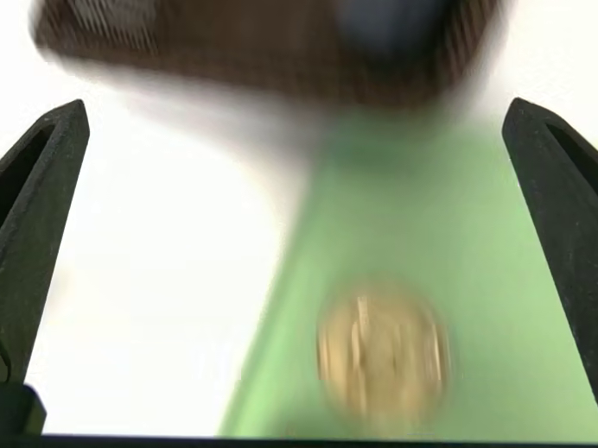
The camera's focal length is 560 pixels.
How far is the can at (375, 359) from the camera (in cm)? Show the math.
Actual size ≈ 6.4 cm
Edges: (316, 359), (448, 359)
Size in pixels = 448 - 316 = 132 px
Distance from the camera = focal length · actual size / size in pixels = 560 · 6.4 / 132 = 27.2 cm
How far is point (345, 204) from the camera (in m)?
0.340
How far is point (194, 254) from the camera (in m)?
0.380
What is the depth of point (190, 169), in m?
0.404
